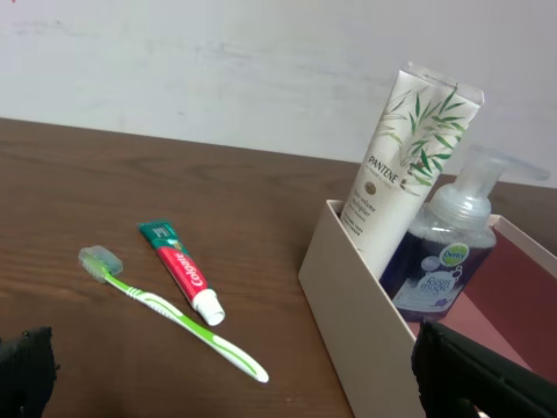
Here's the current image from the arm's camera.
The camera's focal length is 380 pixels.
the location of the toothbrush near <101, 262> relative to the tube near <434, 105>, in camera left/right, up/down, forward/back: 24.0 centimeters left, 11.3 centimeters down and 8.8 centimeters forward
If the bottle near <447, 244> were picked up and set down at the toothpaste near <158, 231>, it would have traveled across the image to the left.
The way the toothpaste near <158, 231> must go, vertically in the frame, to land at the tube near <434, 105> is up.
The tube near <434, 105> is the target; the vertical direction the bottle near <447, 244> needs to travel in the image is up.
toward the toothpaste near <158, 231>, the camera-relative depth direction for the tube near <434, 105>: farther
